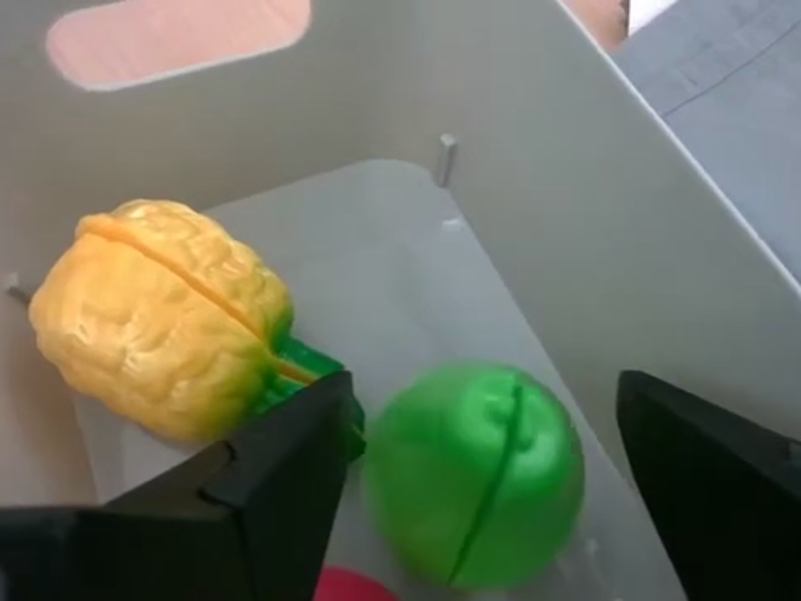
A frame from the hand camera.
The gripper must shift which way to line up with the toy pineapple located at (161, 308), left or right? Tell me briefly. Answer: For alignment with the toy pineapple located at (161, 308), the direction of travel is left.
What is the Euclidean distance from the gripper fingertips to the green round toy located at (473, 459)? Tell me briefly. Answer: The green round toy located at (473, 459) lies roughly 2.3 cm from the fingertips.
